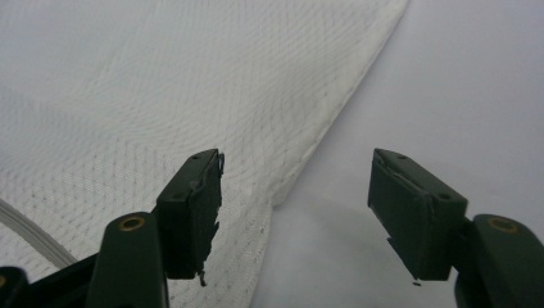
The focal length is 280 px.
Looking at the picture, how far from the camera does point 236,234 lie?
0.144 metres

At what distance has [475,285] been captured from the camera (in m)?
0.063

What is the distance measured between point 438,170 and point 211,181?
0.399 ft

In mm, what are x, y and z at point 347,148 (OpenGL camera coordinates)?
(43, 3, -159)

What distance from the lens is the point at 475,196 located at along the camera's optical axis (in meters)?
0.138

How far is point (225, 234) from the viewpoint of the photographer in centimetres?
14.5

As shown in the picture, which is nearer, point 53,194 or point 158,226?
point 158,226

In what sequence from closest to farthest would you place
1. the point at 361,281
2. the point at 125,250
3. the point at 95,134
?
the point at 125,250
the point at 361,281
the point at 95,134

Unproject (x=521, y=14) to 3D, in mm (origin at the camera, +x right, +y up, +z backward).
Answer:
(163, 91, -182)

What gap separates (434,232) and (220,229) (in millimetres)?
104

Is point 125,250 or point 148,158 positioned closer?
point 125,250

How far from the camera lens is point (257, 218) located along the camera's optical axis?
0.147 metres

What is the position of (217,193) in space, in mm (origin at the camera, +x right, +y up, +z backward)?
(-18, -13, -94)

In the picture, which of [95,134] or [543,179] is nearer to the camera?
[543,179]

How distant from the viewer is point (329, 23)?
0.202 m

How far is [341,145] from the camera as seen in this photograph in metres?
0.160

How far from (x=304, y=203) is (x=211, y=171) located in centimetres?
7.3

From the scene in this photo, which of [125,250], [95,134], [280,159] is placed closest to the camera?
[125,250]

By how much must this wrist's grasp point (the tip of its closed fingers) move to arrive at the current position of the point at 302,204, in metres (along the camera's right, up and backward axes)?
(0.007, -0.021, -0.036)

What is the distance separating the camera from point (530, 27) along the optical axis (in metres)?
0.176

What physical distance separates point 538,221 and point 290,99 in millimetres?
139

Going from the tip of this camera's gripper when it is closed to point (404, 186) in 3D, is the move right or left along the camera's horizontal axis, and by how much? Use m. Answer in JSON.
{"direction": "right", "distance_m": 0.029}

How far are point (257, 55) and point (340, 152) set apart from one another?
9.4 cm

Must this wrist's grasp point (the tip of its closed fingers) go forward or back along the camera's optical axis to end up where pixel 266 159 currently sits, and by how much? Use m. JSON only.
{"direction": "forward", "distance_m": 0.047}

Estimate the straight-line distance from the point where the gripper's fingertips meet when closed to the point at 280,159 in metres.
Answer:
0.044

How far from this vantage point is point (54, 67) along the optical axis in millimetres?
226

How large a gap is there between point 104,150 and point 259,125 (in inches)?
4.04
